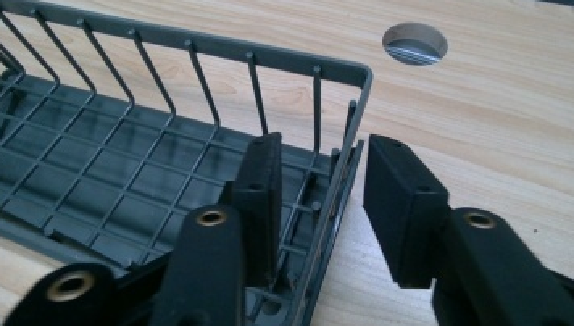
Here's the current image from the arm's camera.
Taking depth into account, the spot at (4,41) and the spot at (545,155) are 44.9 centimetres apart.
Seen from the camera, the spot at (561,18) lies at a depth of 26.7 centimetres.
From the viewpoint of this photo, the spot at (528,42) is 25.7 centimetres away.
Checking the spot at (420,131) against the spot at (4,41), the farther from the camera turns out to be the spot at (4,41).
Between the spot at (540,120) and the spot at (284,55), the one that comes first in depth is the spot at (284,55).
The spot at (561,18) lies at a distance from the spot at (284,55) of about 26.5 centimetres.
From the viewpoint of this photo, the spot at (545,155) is 20.9 centimetres away.
